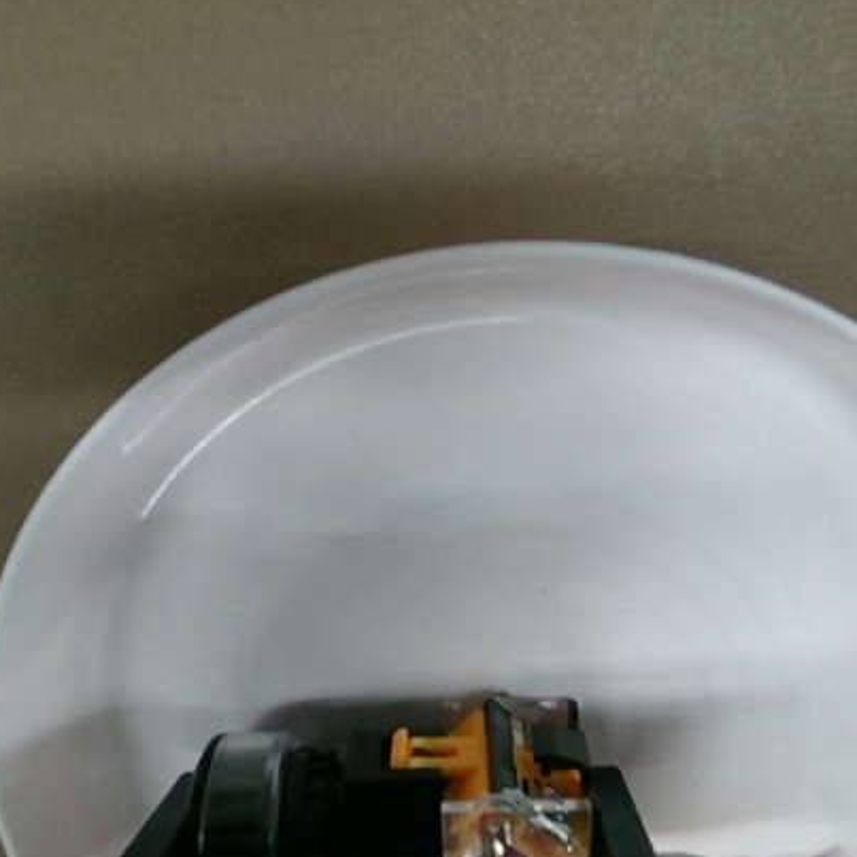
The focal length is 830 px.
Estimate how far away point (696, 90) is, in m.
0.118
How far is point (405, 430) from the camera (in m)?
0.133
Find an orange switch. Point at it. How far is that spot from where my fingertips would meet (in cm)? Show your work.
Where the fingertips would meet: at (399, 800), depth ≈ 16.4 cm
Orange switch: at (449, 828), depth ≈ 12.8 cm
Forward = object depth - fingertip depth = 12.8 - 16.4 = -3.6 cm
Right of the fingertips ≈ 1.0 cm
Down from the fingertips ≈ -0.9 cm
Straight-line distance = sqrt(forward^2 + right^2 + down^2) = sqrt((-3.6)^2 + 1.0^2 + (-0.9)^2) = 3.8 cm
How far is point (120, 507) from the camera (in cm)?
13.5
